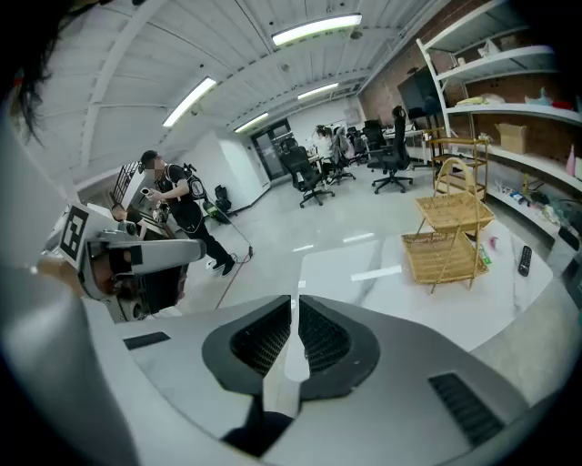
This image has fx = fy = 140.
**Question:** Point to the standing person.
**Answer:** (x=177, y=205)

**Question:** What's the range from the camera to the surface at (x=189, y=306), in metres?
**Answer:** 1.25

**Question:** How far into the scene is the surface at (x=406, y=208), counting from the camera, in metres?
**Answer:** 1.30

